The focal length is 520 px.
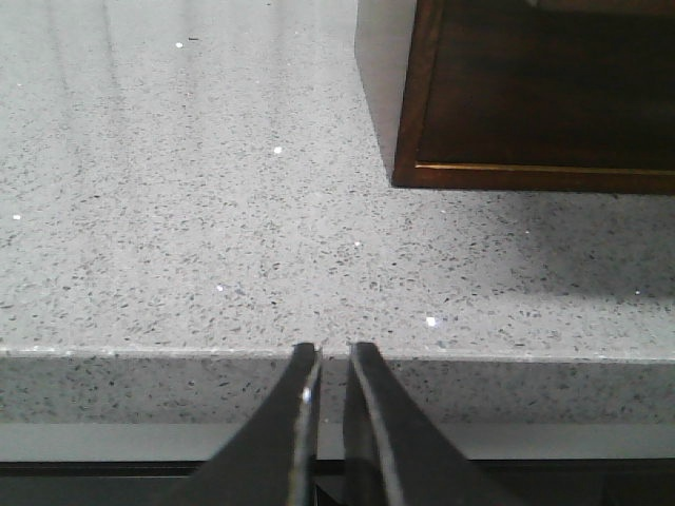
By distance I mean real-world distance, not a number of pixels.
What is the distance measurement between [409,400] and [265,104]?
0.306 meters

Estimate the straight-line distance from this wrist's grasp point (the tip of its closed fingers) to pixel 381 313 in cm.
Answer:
8.2

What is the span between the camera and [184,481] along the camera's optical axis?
0.065 metres

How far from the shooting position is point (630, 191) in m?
0.281

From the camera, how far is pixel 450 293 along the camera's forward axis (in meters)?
0.209

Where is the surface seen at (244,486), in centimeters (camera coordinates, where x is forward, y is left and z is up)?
(6.4, 1.1, -3.1)

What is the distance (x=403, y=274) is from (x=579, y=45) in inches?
5.26

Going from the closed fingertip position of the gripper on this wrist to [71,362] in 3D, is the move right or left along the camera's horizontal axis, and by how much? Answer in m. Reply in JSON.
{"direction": "left", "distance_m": 0.089}

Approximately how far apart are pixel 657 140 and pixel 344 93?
0.210 metres

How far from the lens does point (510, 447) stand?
205mm

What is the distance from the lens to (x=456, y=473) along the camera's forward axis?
68 mm

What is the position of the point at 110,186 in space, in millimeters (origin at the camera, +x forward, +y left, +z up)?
(262, 114, 23)

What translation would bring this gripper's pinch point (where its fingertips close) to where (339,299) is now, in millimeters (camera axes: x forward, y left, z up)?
(85, -1, 7)

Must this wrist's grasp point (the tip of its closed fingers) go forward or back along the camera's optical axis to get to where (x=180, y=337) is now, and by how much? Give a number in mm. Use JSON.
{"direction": "forward", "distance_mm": 65}

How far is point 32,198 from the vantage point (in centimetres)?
24.8

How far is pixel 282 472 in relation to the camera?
67 millimetres

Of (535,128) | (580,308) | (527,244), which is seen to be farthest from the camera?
(535,128)

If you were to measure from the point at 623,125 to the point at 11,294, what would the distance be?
0.282 m

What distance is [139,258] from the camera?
216 millimetres

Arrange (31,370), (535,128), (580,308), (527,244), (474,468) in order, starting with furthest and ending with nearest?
(535,128), (527,244), (580,308), (31,370), (474,468)

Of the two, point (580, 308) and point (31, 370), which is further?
point (580, 308)

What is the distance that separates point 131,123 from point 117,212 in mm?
103

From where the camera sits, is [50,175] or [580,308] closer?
[580,308]

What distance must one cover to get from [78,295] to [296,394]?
5.56 inches

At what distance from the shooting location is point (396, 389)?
91mm

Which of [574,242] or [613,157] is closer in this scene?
[574,242]

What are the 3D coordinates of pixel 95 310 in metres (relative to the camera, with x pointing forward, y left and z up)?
(0.190, 0.088, -0.028)
